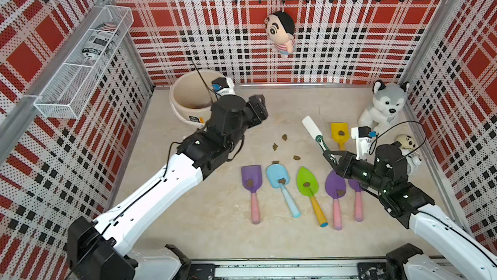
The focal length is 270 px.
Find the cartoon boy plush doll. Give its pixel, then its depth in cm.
(280, 26), 92.0 cm
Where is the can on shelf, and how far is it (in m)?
(92, 50), 0.763 m
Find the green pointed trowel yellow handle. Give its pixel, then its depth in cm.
(307, 181), 94.0 cm
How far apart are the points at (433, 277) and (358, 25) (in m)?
0.844
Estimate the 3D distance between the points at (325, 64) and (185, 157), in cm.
88.0
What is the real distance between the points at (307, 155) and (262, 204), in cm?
24.7
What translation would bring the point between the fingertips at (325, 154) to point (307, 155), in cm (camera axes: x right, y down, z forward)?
-2.1, 3.9, 21.5
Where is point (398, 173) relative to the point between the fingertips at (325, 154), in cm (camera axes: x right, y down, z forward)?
12.1, 1.2, -19.2
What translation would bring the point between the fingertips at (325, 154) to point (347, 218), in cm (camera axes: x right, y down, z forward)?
8.7, 21.5, 7.0
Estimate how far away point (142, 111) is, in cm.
121.1
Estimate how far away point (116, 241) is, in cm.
40.0
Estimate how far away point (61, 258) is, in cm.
73.8
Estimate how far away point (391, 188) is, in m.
0.611
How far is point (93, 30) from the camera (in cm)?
81.4
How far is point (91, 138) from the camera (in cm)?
87.1
